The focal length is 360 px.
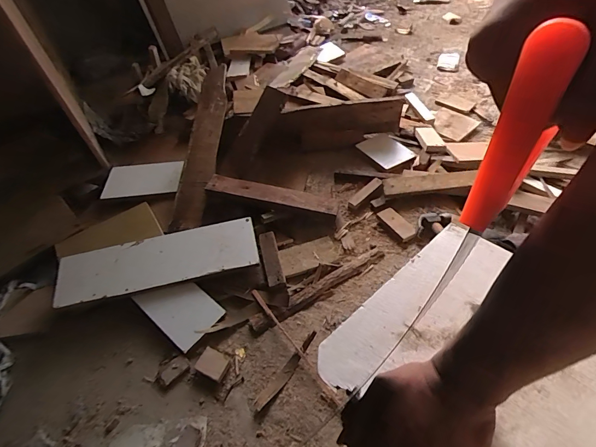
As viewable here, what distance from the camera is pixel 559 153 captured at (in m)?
0.943

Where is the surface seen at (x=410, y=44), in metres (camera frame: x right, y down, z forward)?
(0.462, -0.733, 1.459)

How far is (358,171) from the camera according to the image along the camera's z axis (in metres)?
0.921

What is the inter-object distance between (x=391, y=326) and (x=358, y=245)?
405mm

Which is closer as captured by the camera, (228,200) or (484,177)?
(484,177)

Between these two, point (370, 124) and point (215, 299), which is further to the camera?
point (370, 124)

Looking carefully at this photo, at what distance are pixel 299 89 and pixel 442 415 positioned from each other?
39.96 inches

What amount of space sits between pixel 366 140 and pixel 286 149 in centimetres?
22.5

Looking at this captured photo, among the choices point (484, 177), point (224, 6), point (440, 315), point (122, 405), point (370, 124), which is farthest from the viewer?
point (224, 6)

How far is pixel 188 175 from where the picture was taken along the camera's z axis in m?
0.878

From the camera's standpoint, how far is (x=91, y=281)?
71.7 cm

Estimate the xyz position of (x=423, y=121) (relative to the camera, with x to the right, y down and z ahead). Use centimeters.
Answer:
(38.0, -31.0, 107.8)

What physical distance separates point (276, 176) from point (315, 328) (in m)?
0.435

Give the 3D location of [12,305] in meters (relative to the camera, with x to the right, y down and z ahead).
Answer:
(-0.596, 0.171, 0.744)

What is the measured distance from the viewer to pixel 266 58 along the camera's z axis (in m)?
1.408

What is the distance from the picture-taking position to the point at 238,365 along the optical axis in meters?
0.634

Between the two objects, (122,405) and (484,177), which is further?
(122,405)

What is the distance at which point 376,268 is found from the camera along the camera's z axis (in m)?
0.736

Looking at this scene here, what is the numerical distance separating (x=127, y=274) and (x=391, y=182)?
62.0cm

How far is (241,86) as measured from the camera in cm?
124.3

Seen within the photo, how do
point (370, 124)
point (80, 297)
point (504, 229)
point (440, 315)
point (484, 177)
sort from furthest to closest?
point (370, 124), point (504, 229), point (80, 297), point (440, 315), point (484, 177)

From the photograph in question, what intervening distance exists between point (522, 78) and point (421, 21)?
1709 millimetres

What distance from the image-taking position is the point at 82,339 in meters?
0.678
